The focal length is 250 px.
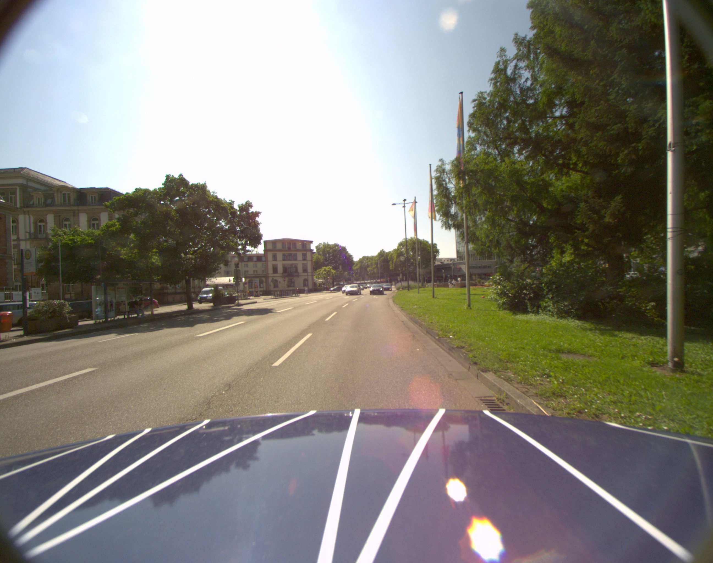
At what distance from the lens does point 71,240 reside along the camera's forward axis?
2857 cm

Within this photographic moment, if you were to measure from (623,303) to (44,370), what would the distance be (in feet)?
55.7

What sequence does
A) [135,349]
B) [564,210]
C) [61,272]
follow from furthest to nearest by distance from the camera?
[61,272], [564,210], [135,349]

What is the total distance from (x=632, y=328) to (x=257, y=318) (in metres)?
14.0

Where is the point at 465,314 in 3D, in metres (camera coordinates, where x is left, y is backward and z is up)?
(-4.63, -10.83, -1.29)

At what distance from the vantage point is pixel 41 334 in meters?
10.7

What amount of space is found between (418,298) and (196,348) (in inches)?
664

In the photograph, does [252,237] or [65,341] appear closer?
[65,341]

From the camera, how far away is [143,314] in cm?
1585

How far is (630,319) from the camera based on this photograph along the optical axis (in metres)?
7.21

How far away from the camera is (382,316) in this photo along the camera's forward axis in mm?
12465

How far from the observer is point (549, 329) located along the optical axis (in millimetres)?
6941

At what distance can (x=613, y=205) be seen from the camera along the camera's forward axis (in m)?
6.66

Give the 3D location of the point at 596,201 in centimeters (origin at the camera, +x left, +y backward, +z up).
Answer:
(-688, -722, 238)

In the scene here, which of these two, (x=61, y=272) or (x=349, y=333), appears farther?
(x=61, y=272)

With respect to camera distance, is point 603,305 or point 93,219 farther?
point 93,219

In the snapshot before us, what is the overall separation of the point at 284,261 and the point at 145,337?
67774 millimetres

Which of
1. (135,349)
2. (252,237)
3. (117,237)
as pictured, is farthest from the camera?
(252,237)

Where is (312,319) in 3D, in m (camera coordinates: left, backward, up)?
(2.19, -12.20, -1.70)

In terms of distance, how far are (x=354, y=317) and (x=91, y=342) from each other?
10.1m

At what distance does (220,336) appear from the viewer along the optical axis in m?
8.51

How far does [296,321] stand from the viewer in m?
11.4

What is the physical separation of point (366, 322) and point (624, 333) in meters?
7.82
